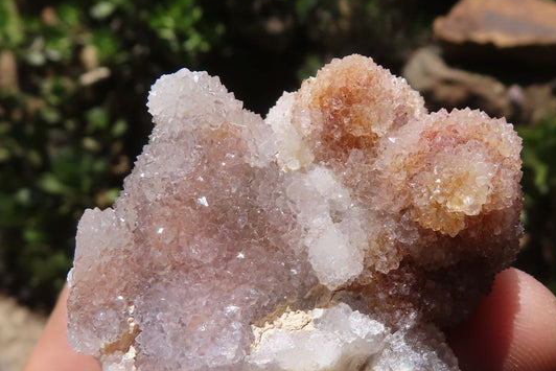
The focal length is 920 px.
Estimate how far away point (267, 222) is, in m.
0.101
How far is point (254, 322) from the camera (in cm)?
10.0
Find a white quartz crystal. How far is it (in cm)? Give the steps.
Location: (297, 240)
Edges: (71, 297), (516, 187)
Size in the image = √((516 − 71)² + (297 − 187)²) = 458 px
Actual size ≈ 5.0 cm
Distance from the camera = focal length × actual size ÷ size in the image = 920 × 5.0 ÷ 458 = 10.0 cm
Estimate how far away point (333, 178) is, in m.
0.104
